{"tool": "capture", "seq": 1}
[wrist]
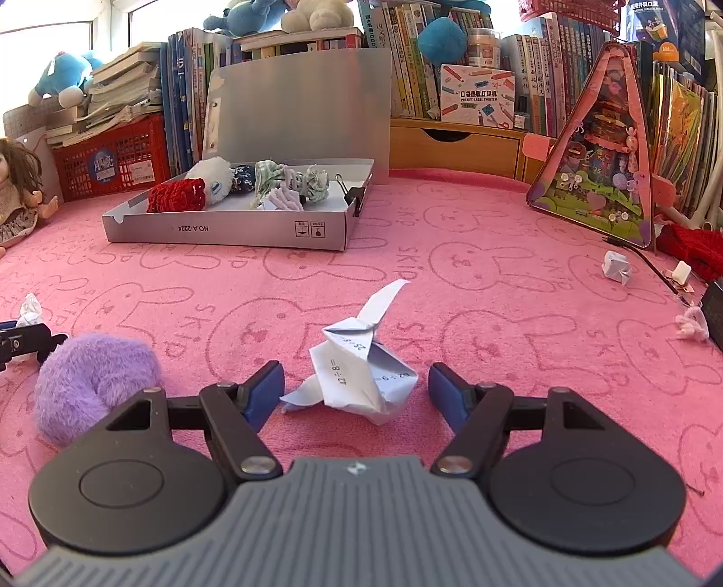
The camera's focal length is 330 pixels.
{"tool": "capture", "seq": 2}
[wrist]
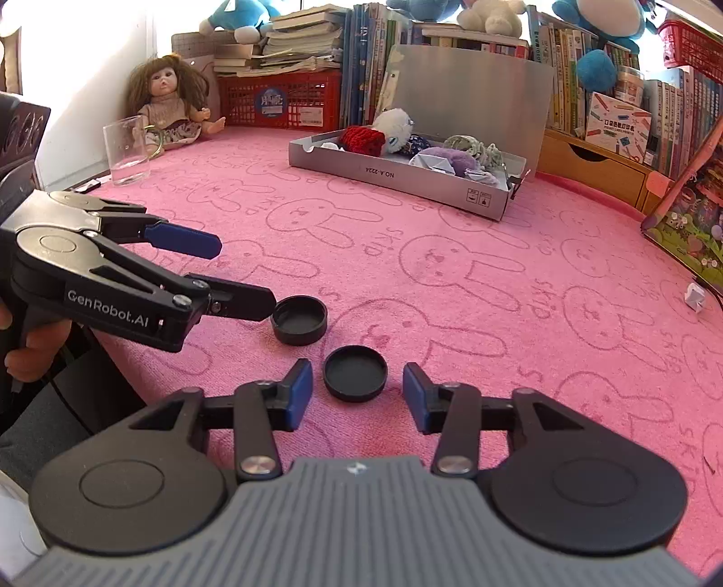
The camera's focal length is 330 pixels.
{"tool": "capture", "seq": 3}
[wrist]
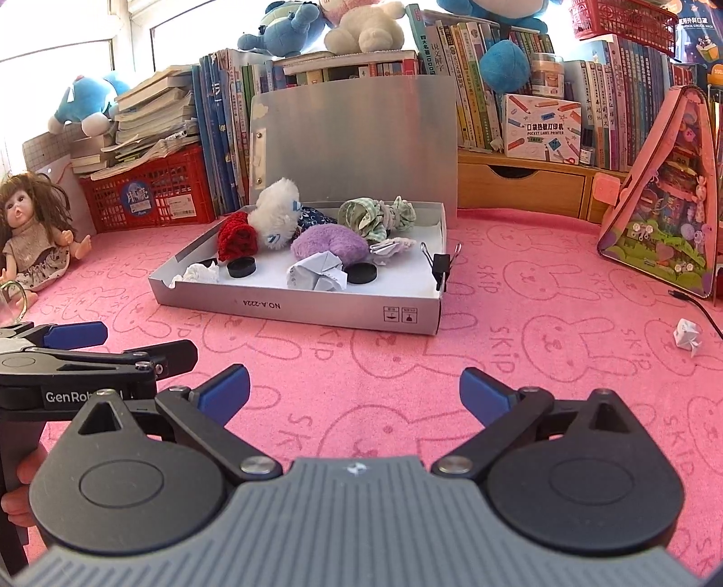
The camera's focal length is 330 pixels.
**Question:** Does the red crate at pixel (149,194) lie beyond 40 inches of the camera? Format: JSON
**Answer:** {"result": false}

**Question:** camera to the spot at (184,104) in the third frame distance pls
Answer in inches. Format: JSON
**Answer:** {"result_in": 17.4}

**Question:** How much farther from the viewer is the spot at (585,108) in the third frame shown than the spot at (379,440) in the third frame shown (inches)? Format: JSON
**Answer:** {"result_in": 6.7}

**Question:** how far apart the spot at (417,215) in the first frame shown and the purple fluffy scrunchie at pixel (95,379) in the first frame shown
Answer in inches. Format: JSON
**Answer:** {"result_in": 13.0}

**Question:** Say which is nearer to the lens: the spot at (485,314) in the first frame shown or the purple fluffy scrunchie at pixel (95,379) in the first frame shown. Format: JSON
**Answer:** {"result": "purple fluffy scrunchie at pixel (95,379) in the first frame shown"}

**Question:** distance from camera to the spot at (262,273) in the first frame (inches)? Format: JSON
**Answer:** {"result_in": 10.0}

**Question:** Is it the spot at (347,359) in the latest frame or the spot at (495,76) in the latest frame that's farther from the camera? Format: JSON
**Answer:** {"result": "spot at (495,76) in the latest frame"}

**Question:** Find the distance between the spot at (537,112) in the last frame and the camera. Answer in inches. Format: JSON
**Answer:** {"result_in": 14.8}

